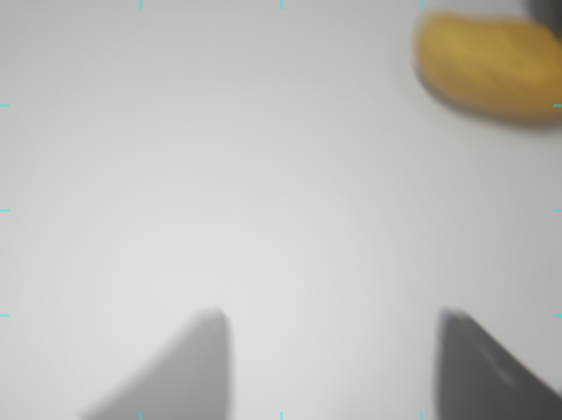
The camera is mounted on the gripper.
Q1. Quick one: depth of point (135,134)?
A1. The z-distance from the camera to point (135,134) is 42.2 cm.

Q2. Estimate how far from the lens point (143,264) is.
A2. The camera is separated from point (143,264) by 37.8 cm.

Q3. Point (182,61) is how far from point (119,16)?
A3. distance from point (119,16) to point (182,61) is roughly 7.0 cm

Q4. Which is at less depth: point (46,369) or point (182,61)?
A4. Between point (46,369) and point (182,61), the one more in the foreground is point (46,369).

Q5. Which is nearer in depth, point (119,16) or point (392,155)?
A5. Of point (119,16) and point (392,155), nearest the camera position is point (392,155).

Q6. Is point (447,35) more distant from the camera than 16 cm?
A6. Yes.

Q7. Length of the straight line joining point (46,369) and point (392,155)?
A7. The distance of point (46,369) from point (392,155) is about 25.7 cm.

